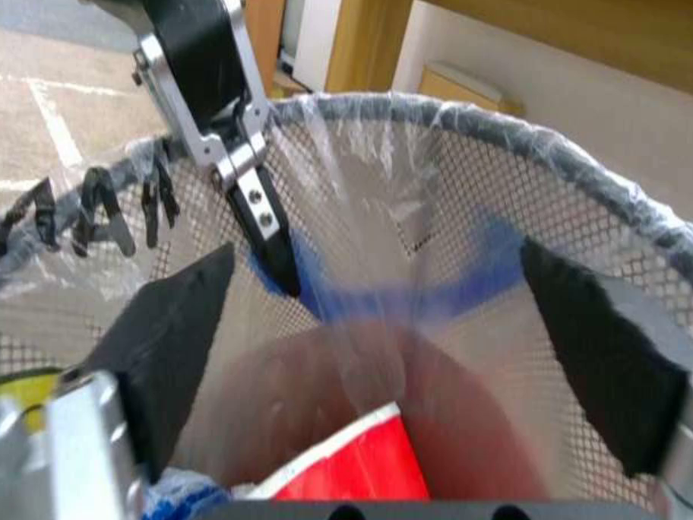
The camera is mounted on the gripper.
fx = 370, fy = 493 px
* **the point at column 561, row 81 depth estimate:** 47.0in
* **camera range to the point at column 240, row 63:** 6.2in
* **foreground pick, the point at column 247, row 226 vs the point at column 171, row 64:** the point at column 171, row 64
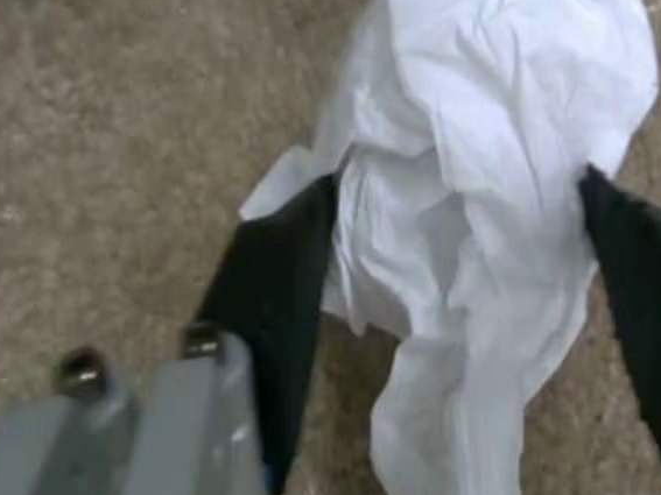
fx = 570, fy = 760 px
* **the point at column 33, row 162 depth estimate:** 5.9in
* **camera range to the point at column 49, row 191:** 5.8in
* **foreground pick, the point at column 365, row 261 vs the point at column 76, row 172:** the point at column 365, row 261
